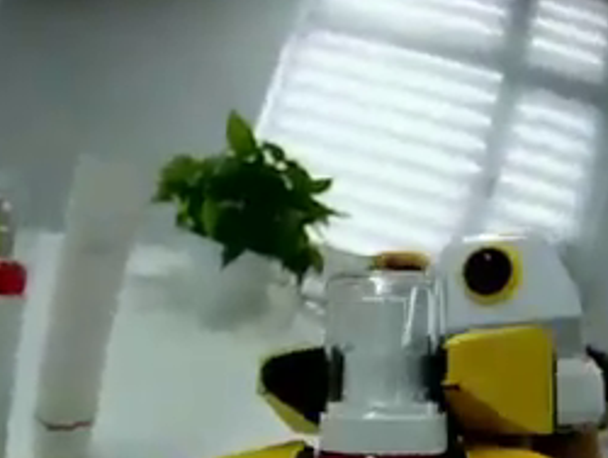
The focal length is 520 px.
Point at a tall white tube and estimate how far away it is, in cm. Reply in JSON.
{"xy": [113, 191], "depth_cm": 25.9}
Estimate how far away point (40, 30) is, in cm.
284.0
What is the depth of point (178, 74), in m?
2.632
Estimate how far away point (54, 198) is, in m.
2.624
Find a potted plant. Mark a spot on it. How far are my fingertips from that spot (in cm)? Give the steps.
Where the fingertips would meet: at (358, 409), depth ≈ 12.4 cm
Potted plant: at (249, 200), depth ≈ 94.8 cm
Ahead = object depth - fingertip depth = 94.8 - 12.4 = 82.4 cm
Right of the fingertips ≈ -22.0 cm
Down from the fingertips ≈ -6.7 cm
Total distance = sqrt(ahead^2 + right^2 + down^2) = sqrt(82.4^2 + (-22.0)^2 + (-6.7)^2) = 85.5 cm
